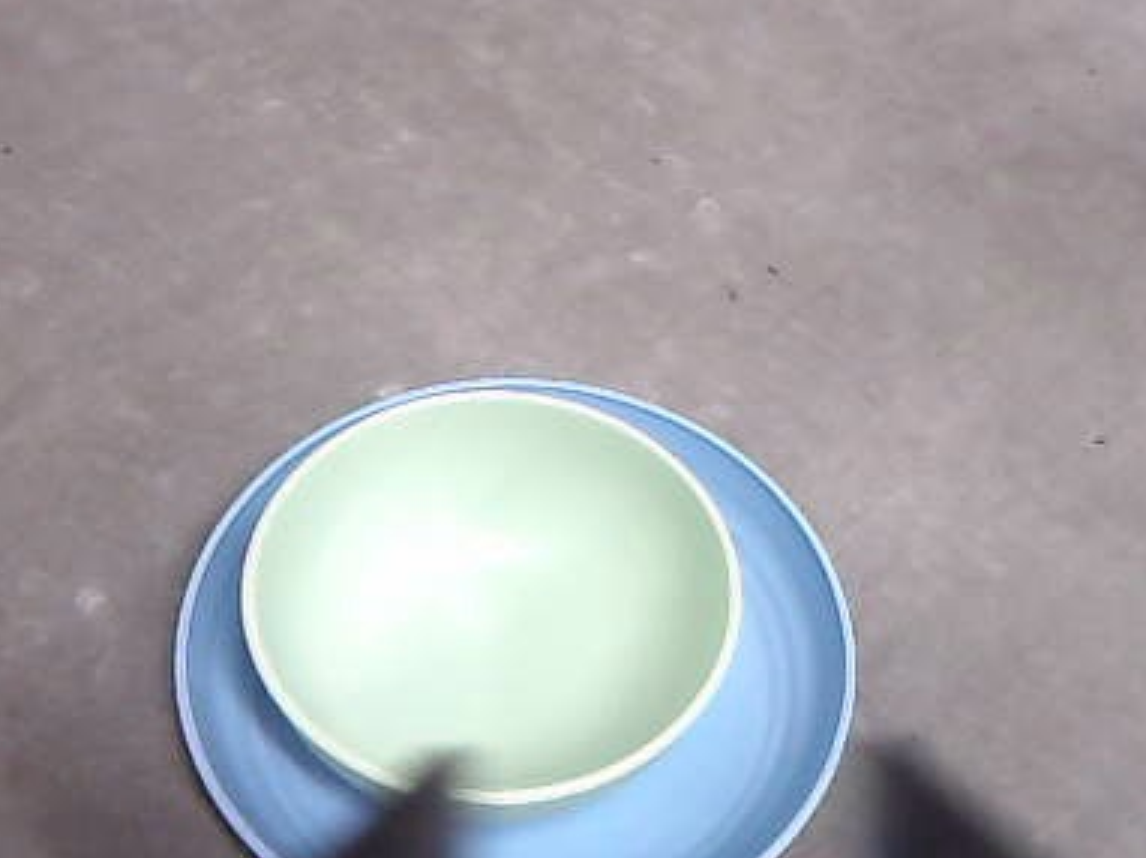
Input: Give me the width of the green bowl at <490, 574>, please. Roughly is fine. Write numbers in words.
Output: Fifteen centimetres
